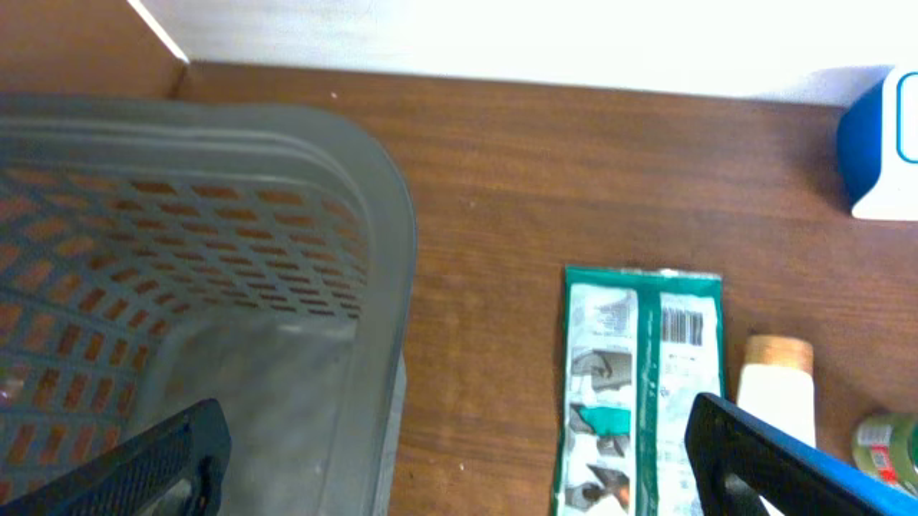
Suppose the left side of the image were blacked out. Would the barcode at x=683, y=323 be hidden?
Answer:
no
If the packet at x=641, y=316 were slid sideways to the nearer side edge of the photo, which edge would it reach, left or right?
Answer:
right
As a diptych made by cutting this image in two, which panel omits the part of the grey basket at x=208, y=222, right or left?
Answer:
right
